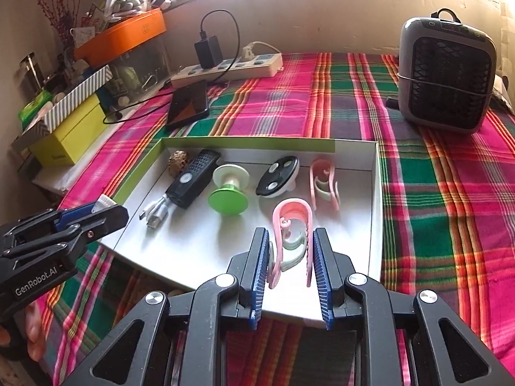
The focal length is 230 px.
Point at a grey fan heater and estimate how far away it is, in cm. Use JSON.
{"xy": [447, 59], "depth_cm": 17.9}
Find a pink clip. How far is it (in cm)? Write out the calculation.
Location: (324, 186)
Opposite edges: (310, 186), (337, 184)
Size in the image = sqrt((337 - 310)**2 + (186 - 184)**2) = 27 px
Physical size ~ 2.3 cm
Distance = focal length * physical size / size in the image = 230 * 2.3 / 27 = 19.6 cm
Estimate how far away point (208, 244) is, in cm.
18.3
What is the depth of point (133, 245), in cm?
18.9
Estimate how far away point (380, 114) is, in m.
0.277
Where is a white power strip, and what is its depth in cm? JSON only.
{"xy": [265, 66], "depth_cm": 39.9}
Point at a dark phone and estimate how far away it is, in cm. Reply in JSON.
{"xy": [189, 107], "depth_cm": 35.5}
